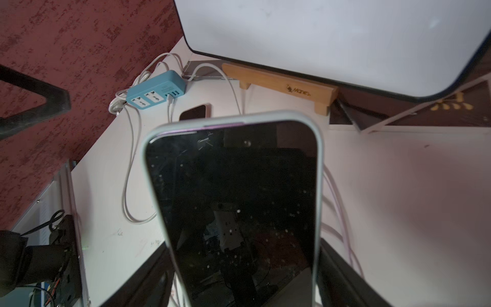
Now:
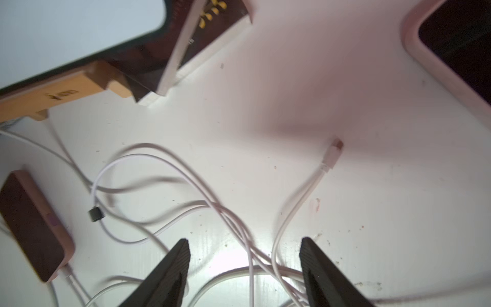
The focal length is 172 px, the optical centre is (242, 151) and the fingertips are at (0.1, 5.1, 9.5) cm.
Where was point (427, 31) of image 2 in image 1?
out of view
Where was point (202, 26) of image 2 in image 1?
[432, 110]
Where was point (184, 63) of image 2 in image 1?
[396, 125]
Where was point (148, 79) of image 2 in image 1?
[362, 118]
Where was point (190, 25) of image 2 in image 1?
[424, 104]
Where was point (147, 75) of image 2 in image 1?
[363, 115]
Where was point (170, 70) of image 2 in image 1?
[383, 122]
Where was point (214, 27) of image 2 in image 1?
[446, 116]
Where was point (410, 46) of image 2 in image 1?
out of view
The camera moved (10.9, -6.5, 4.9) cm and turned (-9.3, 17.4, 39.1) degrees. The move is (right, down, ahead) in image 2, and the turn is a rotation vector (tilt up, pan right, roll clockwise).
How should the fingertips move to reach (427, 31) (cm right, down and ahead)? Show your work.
Match in image 1: out of view, so can't triangulate
Estimated depth: about 13.4 cm
Right of the camera: about 14.5 cm
Down from the camera: about -8.7 cm
Offset = (right, down, depth) - fingertips = (14.5, -8.7, 13.4) - (0.1, 5.1, 9.5) = (14.4, -13.8, 3.9) cm
Is that point where the fingertips would close? no
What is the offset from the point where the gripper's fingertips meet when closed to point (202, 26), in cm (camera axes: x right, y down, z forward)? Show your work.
Match in image 1: (432, 110)
Lens distortion: small
Corrected for the turn = (432, 110) rotated by (9.3, -17.4, -39.1) degrees = (294, 8)
Parallax in x = 294 - 202 = 92 px
Pixels from centre = 294 - 242 = 52 px
Depth = (focal length * move right - pixels from centre * move ahead) / parallax = (172 * 10.9 - 52 * 4.9) / 92 = (1874.8 - 254.8) / 92 = 1620 / 92 = 17.6 cm
Right of the camera: about -4.1 cm
Down from the camera: about -11.8 cm
Offset = (right, down, depth) - fingertips = (-4.1, -11.8, 17.6) - (0.1, 5.1, 9.5) = (-4.2, -16.9, 8.1) cm
Is that point where the fingertips would close? no
